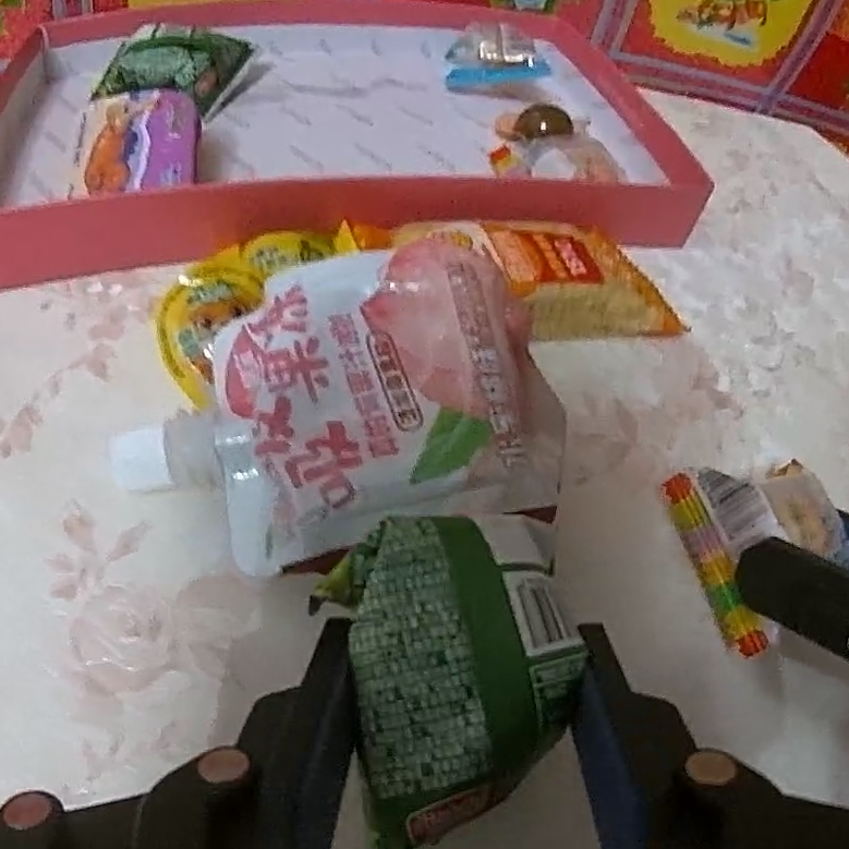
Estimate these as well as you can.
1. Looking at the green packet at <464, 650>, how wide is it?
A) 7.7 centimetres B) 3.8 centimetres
B)
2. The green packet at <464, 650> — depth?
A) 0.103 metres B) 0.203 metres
A)
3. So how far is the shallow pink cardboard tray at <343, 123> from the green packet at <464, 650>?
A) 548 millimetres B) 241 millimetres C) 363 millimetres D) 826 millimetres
B)
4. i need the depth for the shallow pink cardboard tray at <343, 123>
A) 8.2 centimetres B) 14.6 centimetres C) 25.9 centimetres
C)
